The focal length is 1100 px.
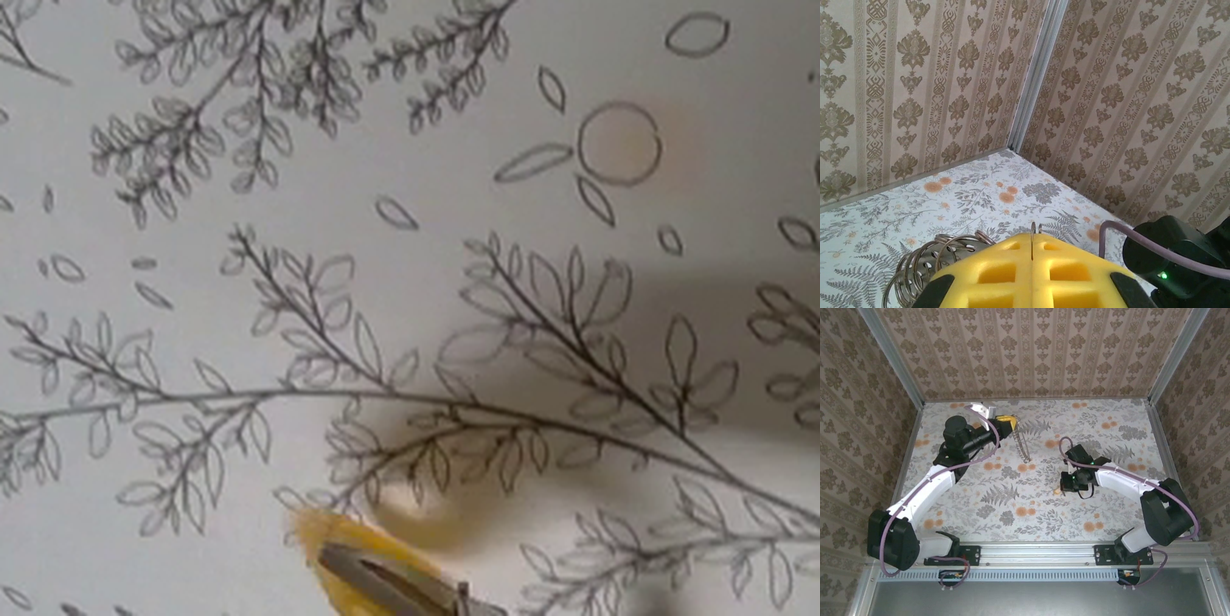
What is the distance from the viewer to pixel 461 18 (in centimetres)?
12.1

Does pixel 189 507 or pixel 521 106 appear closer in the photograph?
pixel 521 106

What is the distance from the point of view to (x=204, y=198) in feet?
0.46

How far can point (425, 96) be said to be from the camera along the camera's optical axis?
12.5 centimetres

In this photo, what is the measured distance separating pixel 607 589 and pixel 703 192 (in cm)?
4.9

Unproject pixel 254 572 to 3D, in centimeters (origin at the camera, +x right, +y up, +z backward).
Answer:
(-2.1, -3.6, -15.1)

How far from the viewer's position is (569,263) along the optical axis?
0.12 meters

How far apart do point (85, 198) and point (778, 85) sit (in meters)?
0.09

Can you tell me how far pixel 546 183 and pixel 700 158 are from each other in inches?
0.68

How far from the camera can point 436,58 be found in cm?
12.3

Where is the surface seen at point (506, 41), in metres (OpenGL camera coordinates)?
(0.011, 0.029, -0.120)

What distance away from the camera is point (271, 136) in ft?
0.44

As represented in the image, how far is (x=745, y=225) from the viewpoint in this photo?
0.11 metres

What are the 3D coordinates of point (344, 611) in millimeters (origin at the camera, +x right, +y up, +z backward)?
(-9, -40, -146)

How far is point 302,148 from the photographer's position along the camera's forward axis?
5.22 inches

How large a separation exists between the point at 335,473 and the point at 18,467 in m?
0.05

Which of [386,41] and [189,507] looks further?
[189,507]

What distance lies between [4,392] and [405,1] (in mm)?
84

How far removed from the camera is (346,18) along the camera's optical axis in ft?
0.41
